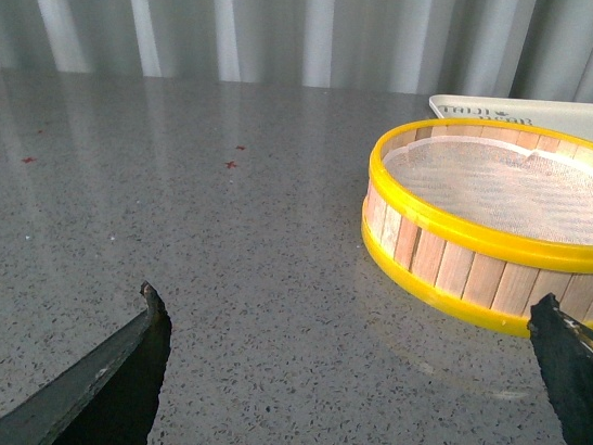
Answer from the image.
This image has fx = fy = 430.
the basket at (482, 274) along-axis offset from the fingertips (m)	0.13
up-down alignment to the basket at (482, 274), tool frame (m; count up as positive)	-0.08
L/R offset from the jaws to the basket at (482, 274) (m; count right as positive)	0.09
